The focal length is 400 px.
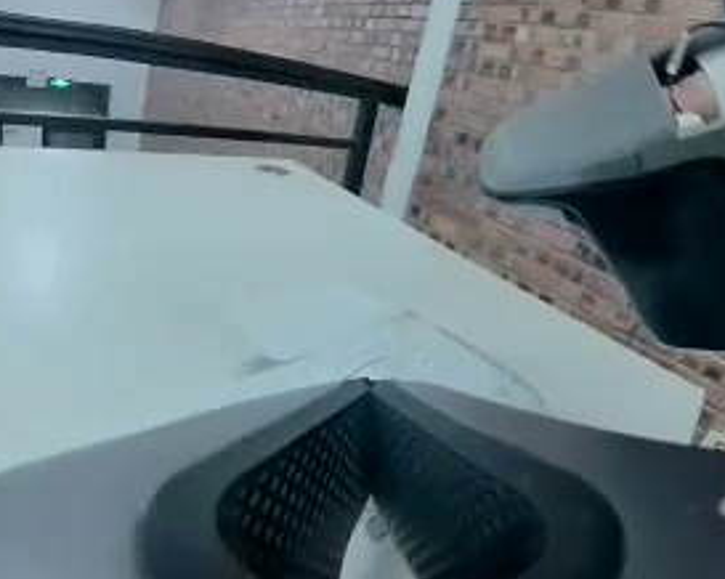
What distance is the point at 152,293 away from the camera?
32.0 cm

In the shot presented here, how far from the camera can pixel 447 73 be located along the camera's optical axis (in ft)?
3.992

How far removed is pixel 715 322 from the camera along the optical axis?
12.3 centimetres

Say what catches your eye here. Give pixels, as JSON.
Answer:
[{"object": "wipes pack", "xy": [375, 328]}]

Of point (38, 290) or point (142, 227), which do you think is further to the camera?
point (142, 227)

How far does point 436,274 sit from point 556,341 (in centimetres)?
15.4

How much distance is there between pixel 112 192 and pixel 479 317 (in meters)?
0.473

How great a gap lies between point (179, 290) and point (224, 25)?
327.7cm

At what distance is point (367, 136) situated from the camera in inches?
51.94

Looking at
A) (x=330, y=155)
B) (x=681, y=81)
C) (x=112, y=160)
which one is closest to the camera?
(x=681, y=81)

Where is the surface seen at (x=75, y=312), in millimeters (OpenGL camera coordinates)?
(-211, -26, -269)

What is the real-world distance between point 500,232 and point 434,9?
721 mm

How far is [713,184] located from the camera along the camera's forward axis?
10.2cm

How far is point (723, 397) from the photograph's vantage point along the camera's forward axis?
0.790 m

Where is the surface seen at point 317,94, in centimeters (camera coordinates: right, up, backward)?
(-23.0, 95.2, -181.0)

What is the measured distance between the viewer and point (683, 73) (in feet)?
0.299

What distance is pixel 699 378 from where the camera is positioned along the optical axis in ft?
2.733

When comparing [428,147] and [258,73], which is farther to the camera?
[428,147]
